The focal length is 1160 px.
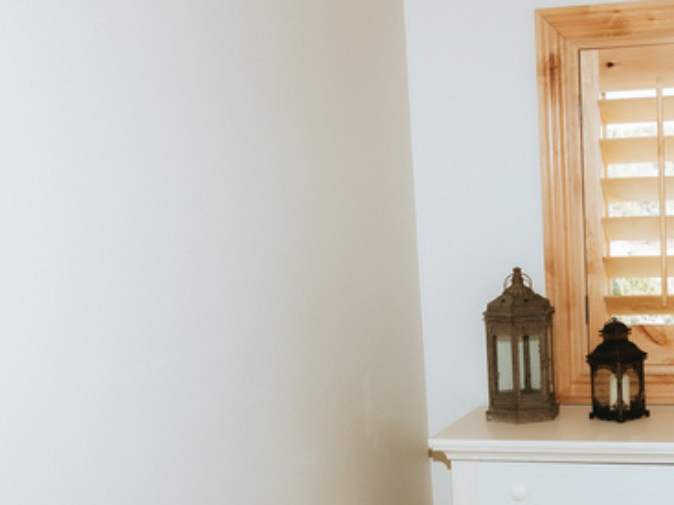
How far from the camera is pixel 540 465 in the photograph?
2.56 m

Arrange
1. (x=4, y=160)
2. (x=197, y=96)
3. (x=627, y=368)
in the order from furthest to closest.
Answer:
(x=627, y=368), (x=197, y=96), (x=4, y=160)

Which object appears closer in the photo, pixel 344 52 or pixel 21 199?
pixel 21 199

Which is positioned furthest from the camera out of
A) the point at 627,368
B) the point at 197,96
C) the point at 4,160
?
the point at 627,368

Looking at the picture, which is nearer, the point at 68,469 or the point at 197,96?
the point at 68,469

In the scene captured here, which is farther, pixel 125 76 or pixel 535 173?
pixel 535 173

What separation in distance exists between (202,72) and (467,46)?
3.52 feet

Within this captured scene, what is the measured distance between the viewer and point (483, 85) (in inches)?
120

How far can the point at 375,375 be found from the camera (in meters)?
2.83

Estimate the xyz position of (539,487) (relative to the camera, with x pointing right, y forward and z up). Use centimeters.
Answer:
(45, 256, -53)

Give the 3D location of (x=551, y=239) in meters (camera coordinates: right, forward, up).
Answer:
(0.55, 2.97, 0.04)

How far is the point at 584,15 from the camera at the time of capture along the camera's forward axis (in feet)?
9.59

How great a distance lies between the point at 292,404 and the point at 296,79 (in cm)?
67

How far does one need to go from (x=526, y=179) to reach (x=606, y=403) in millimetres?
649

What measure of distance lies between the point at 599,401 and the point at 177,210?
1168 mm

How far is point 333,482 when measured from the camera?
102 inches

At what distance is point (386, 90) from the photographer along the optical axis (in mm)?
2977

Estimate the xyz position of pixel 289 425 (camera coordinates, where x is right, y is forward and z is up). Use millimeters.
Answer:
(-95, 2396, -353)

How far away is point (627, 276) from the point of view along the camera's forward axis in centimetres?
291

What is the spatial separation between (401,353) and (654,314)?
66 centimetres

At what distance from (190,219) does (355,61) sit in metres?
0.85

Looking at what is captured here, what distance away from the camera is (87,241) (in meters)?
1.85

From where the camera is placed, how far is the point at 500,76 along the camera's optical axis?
304cm
